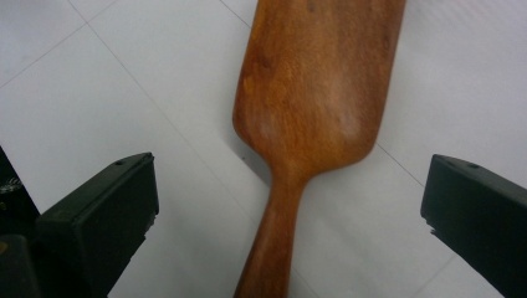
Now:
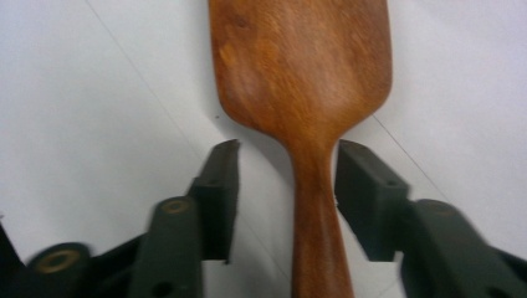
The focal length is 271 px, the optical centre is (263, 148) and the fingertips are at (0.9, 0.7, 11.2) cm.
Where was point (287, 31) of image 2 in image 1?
[297, 80]
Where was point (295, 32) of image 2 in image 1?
[302, 83]
